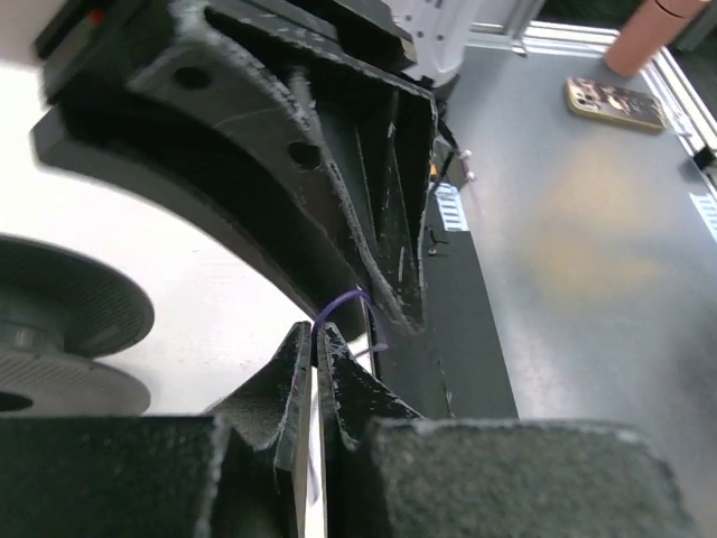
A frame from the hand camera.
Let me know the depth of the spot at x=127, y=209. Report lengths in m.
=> 0.489 m
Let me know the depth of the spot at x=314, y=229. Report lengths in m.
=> 0.146 m
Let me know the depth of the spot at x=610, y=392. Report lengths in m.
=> 0.512 m
